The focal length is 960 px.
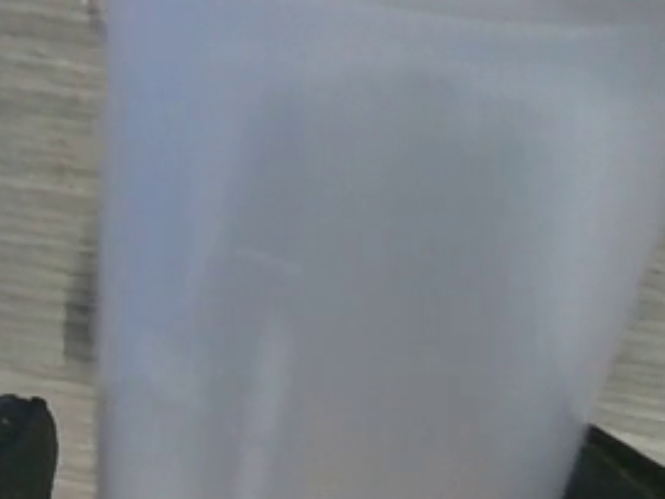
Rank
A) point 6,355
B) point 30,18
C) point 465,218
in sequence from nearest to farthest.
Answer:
point 465,218 → point 30,18 → point 6,355

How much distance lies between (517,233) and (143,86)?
1.60 inches

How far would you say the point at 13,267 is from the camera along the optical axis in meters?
0.152

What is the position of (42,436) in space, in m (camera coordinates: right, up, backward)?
(-0.044, -0.028, -0.142)

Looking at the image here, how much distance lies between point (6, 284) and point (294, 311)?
76 mm

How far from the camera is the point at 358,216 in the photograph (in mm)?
91

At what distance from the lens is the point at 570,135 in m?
0.092

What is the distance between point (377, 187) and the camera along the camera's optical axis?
8.9cm

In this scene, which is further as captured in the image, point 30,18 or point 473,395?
point 30,18

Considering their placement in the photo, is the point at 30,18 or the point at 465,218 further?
the point at 30,18

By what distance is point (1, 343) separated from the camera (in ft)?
0.523

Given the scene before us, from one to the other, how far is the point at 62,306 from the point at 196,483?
5.8 cm

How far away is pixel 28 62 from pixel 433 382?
0.076 metres

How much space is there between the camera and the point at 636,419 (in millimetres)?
153

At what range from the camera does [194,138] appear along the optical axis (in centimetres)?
9.4

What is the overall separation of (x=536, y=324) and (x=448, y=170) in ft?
0.072

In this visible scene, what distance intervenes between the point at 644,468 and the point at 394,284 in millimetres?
40

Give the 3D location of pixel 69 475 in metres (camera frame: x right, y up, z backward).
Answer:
(-0.048, -0.041, -0.172)

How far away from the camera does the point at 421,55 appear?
0.086 meters

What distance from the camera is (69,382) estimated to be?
162 mm

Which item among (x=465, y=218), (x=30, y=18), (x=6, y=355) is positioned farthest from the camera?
(x=6, y=355)

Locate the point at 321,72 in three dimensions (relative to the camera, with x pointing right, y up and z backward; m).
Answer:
(-0.001, 0.016, -0.086)
